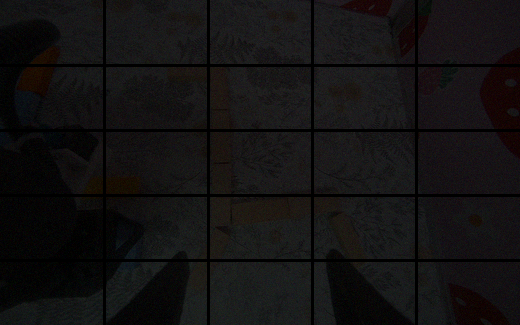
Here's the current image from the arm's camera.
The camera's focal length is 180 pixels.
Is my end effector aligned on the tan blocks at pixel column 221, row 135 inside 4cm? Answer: nope
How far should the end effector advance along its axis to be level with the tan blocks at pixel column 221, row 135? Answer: The tan blocks at pixel column 221, row 135 is 23.1cm ahead.
